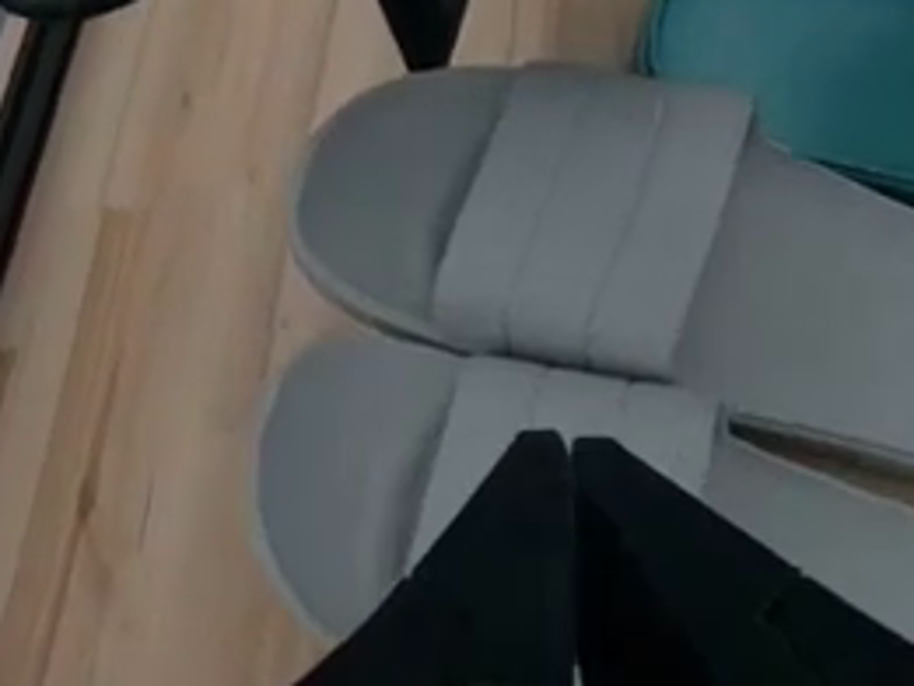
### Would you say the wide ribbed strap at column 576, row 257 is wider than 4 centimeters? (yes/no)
yes

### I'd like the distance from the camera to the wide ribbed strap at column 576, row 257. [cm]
about 32.1 centimeters

